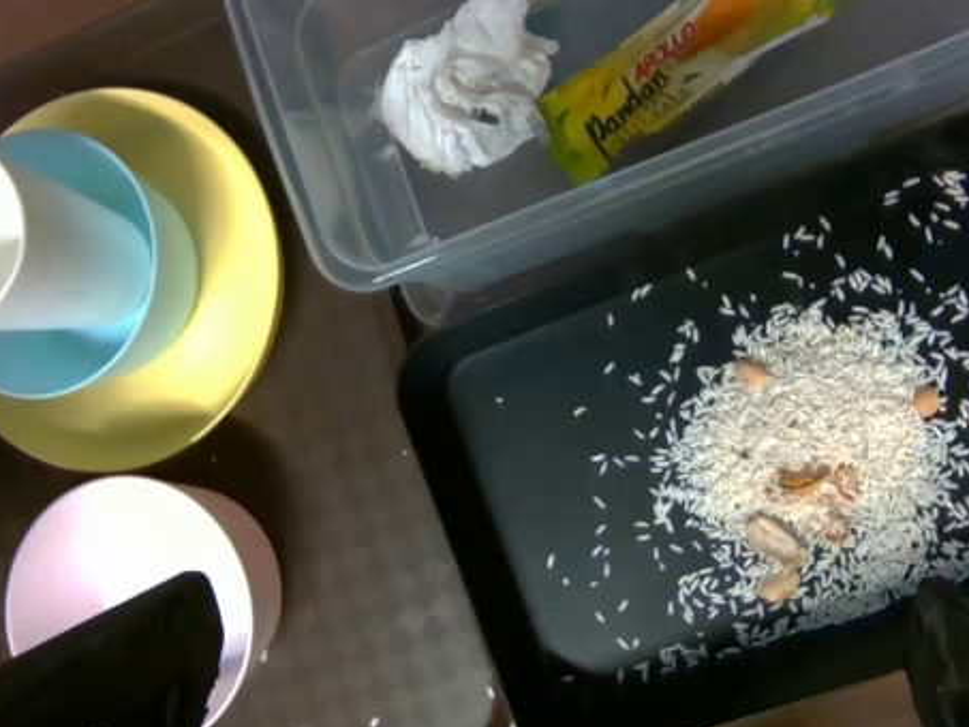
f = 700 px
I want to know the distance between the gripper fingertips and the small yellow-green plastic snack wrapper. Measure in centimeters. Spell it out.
Twenty-seven centimetres
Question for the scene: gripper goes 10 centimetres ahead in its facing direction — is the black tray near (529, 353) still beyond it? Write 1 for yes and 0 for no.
1
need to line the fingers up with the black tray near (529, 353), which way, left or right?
Left
